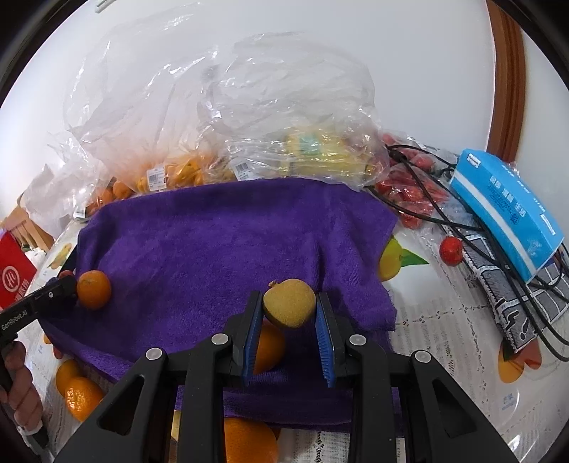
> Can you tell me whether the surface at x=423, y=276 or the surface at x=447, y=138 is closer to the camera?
surface at x=423, y=276
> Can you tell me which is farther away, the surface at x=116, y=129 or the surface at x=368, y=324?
surface at x=116, y=129
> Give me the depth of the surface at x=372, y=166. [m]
0.174
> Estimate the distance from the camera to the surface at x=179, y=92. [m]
0.174
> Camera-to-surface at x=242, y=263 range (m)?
0.188
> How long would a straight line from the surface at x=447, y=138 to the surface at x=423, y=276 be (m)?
0.350
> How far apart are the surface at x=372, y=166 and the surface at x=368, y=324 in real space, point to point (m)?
0.135
